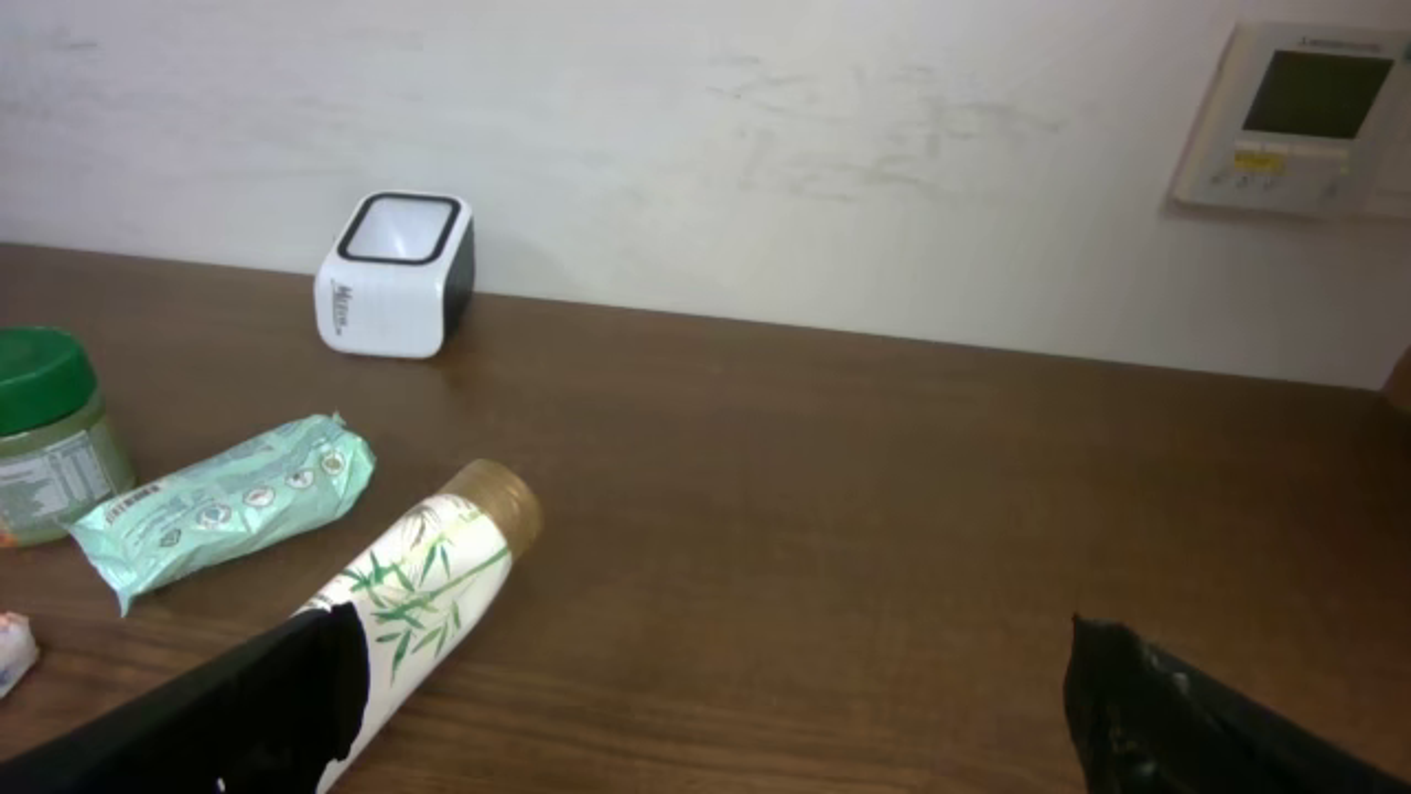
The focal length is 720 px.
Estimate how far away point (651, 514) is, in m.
0.390
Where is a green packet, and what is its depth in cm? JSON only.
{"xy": [281, 484], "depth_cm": 33.3}
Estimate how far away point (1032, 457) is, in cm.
48.0
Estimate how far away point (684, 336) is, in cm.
59.5
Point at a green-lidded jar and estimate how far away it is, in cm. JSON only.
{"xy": [67, 470], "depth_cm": 32.2}
